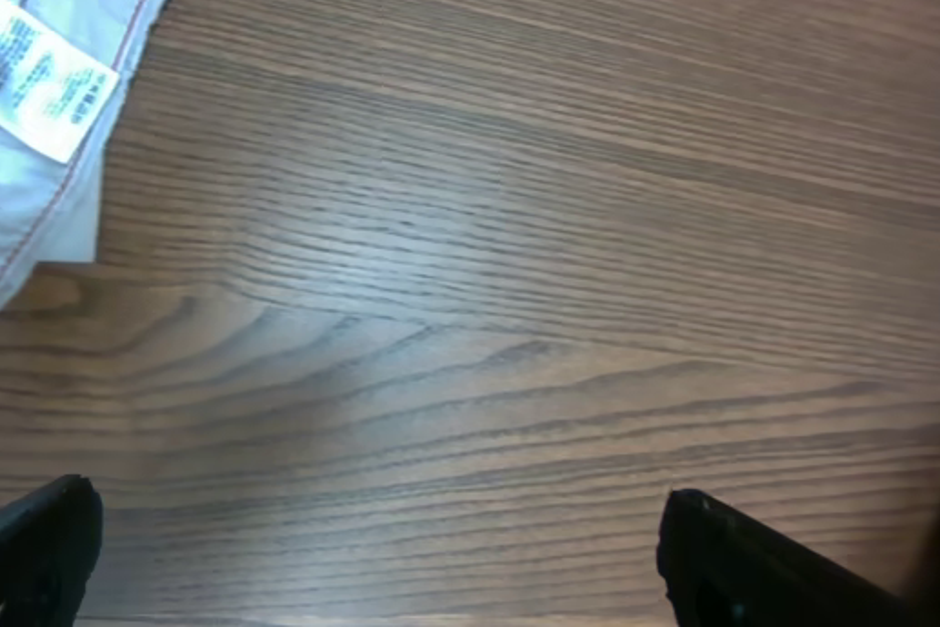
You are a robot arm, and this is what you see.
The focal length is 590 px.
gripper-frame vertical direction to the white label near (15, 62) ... up
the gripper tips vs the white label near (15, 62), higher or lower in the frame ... lower
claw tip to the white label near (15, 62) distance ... 0.18 m
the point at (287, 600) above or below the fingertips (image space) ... below
